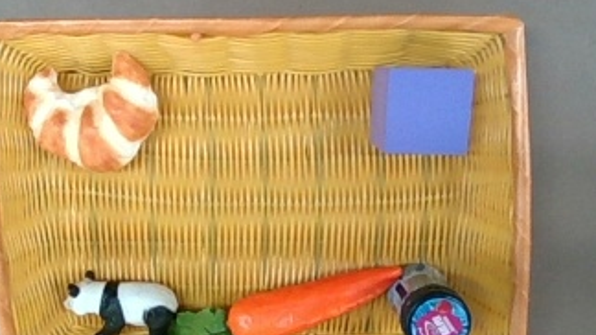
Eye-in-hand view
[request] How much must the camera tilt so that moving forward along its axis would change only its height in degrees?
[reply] 7 degrees.
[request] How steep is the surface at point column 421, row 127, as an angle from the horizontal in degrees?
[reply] 1 degree.
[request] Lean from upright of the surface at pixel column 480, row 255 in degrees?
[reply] 29 degrees.
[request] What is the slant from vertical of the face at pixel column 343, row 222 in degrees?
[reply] 89 degrees.
